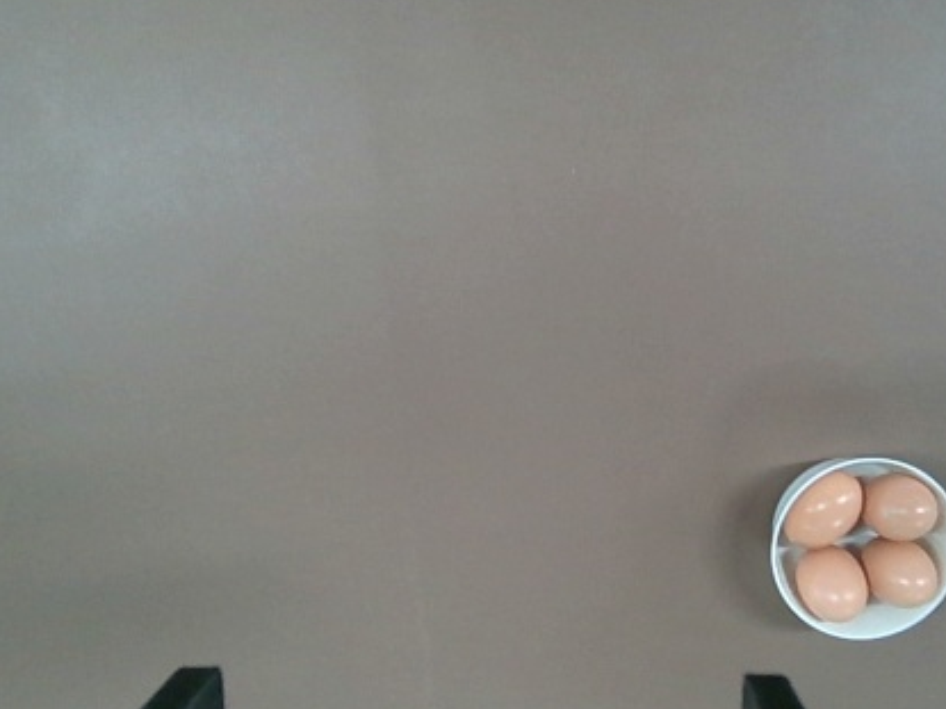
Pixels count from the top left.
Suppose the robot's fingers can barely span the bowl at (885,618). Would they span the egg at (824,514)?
Yes.

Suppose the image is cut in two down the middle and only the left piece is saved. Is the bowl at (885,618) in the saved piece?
No.

